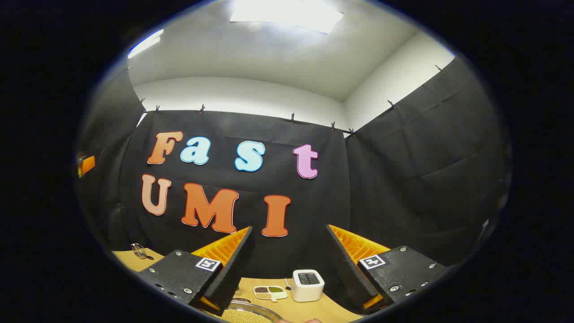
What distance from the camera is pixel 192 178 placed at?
0.781 metres

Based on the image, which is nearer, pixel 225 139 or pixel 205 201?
pixel 205 201

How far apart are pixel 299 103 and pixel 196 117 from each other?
190.4 centimetres

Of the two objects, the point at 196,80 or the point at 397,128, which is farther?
the point at 196,80

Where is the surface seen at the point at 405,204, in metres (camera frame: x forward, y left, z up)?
(0.634, -0.724, -0.275)

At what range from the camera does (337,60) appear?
1.689 meters

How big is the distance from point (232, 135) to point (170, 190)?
64.5cm

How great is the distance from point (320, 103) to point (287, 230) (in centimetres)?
265.9

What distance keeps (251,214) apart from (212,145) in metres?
0.602

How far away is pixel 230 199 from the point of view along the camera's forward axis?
0.801 m

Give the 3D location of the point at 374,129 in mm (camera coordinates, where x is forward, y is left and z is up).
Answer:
(1138, -814, 380)

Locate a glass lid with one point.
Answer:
(246,310)

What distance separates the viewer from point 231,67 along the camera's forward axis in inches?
72.28

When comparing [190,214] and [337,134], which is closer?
[190,214]

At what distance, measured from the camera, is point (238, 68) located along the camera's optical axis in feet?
6.195

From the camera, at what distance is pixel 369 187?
3.160 feet

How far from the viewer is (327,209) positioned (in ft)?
3.081

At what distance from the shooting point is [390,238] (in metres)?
0.602

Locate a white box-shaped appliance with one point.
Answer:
(307, 285)
